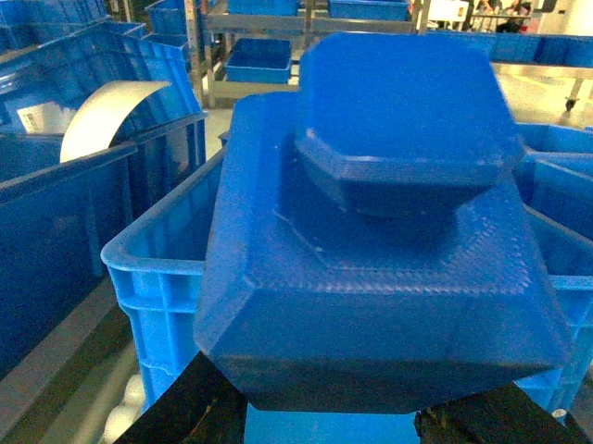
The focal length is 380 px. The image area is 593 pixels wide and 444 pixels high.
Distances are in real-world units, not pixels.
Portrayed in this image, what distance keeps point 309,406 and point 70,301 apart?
17.81 inches

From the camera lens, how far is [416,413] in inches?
3.13

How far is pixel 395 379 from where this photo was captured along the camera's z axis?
2.58 inches

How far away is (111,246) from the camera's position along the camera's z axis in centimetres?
22.4

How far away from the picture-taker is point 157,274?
210 mm

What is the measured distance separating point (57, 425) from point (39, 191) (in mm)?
216

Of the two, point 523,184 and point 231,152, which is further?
point 523,184

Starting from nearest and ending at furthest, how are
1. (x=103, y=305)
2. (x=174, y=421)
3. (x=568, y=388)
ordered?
(x=174, y=421) → (x=568, y=388) → (x=103, y=305)

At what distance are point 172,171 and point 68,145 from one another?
0.848ft

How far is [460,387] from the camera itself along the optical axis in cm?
6.6

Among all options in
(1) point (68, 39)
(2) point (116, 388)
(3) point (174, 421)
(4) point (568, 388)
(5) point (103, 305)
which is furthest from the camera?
(1) point (68, 39)

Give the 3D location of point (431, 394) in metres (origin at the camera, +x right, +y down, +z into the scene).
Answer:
(0.023, 0.030, 0.068)

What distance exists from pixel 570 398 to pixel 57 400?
1.314 feet

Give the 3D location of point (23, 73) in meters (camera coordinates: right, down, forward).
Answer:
(-0.434, -0.244, 0.577)

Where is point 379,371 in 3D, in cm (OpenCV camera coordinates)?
(1.3, 2.4, 6.3)

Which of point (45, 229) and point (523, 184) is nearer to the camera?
point (45, 229)

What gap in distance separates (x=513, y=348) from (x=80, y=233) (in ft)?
1.63

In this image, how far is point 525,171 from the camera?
0.59m

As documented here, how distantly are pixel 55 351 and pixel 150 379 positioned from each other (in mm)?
160

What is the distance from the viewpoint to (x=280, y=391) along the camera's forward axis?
72 mm

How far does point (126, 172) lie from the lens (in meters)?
0.55

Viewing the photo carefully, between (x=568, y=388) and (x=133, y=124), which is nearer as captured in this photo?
(x=568, y=388)

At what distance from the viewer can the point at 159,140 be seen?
2.290ft
